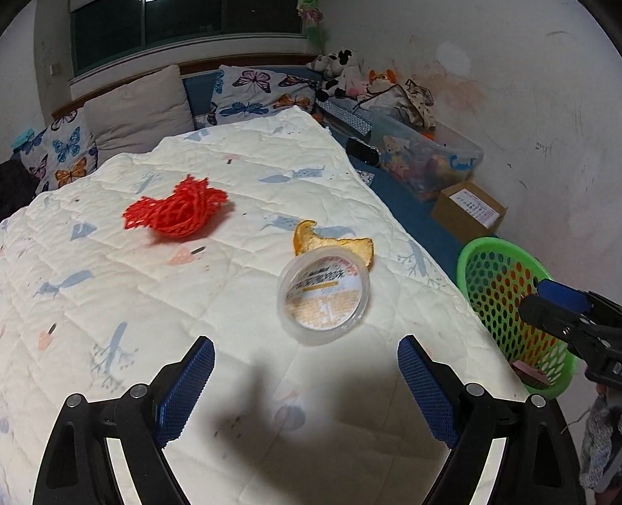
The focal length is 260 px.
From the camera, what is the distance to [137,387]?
6.4 centimetres

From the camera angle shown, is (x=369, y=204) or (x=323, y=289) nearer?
(x=323, y=289)

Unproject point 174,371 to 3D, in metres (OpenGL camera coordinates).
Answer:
(-0.050, -0.043, -0.076)

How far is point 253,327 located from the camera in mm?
180

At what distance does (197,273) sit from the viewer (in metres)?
0.208

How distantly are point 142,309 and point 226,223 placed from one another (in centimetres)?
12.2

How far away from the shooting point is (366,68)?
121.8 cm

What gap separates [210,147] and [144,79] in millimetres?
1178

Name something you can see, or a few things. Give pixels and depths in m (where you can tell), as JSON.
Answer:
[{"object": "peel", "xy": [334, 243]}, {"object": "cup", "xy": [324, 297], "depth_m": 0.177}, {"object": "red net", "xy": [179, 208]}, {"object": "white quilt", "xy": [98, 320], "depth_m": 0.161}]

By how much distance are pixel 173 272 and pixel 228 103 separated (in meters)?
1.322

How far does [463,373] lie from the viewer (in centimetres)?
16.2

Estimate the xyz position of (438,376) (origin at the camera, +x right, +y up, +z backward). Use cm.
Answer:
(4.6, -4.4, -7.6)

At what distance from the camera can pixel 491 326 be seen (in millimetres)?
423

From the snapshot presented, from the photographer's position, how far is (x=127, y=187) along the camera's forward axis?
0.303 meters

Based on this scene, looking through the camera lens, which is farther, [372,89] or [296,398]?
[372,89]

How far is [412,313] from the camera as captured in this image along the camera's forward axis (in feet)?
0.653

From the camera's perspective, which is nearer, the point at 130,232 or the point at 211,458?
the point at 211,458

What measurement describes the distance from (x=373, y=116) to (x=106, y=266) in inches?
42.03
